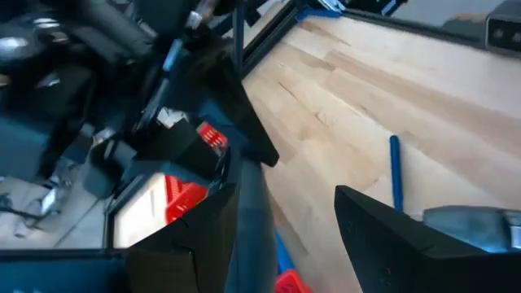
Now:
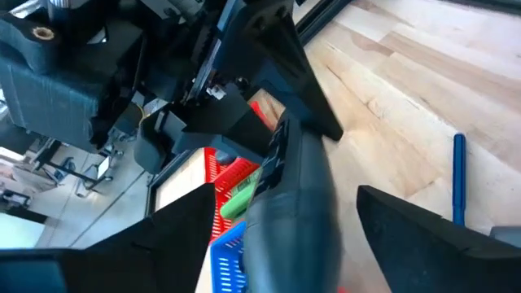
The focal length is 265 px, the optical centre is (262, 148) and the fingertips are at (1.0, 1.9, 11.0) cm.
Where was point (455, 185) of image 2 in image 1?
[394, 179]
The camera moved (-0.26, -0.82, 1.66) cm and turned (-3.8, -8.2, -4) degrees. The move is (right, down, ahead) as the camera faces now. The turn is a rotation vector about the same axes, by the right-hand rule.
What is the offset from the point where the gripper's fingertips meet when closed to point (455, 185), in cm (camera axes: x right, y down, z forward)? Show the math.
In image 1: (394, 179)
Lens distortion: small, but there's too little parallax to triangulate reliably
Depth ≈ 25.5 cm
Right of the camera ≈ 18.8 cm
Down from the camera ≈ 3.5 cm
From the fingertips = (right, down, depth) − fingertips = (18.8, 3.5, 25.5) − (1.0, 1.9, 11.0) = (17.8, 1.6, 14.5) cm
Between the fingers? no
